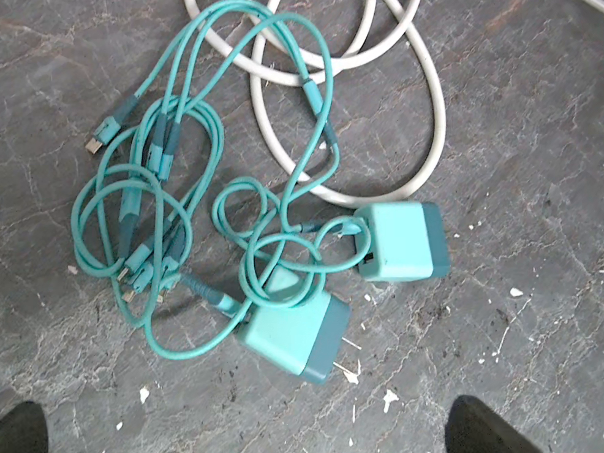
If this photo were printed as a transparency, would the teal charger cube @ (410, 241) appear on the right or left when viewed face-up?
Right.
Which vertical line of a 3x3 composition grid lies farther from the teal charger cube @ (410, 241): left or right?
Left.
